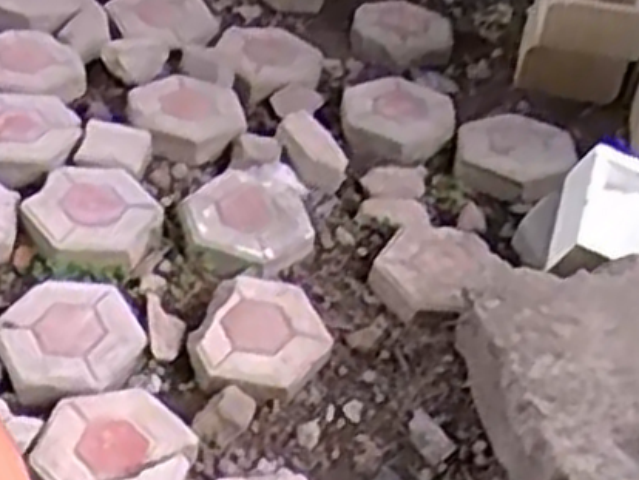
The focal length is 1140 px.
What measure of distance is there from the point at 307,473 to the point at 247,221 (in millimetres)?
428

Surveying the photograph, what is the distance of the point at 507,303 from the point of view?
148.4 centimetres

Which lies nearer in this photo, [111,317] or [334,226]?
[111,317]

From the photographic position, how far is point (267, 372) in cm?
154.7

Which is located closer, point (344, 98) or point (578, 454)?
point (578, 454)

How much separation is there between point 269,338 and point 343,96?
1.979 ft

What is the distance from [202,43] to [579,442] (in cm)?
103.9

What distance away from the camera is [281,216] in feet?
5.66

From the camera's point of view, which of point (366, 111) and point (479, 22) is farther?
point (479, 22)

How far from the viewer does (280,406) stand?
5.013 ft

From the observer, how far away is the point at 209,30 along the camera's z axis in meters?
2.06

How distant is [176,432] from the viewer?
1.44 meters

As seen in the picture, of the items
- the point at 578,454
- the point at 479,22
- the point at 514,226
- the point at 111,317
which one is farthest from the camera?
the point at 479,22

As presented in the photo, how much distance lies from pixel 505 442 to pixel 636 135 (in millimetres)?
734

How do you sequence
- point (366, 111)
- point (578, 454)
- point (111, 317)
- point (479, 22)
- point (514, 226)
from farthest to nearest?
point (479, 22) → point (366, 111) → point (514, 226) → point (111, 317) → point (578, 454)

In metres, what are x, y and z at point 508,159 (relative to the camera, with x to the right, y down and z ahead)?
(0.287, -0.121, 1.816)

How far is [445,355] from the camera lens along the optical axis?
1587mm

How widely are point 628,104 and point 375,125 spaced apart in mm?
416

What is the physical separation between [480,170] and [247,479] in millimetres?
705

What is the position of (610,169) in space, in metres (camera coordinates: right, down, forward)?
(0.424, -0.102, 1.754)

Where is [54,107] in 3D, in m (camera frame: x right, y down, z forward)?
(-0.420, -0.212, 1.809)

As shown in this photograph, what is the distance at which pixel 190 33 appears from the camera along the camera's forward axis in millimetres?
2029

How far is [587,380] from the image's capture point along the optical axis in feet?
4.61
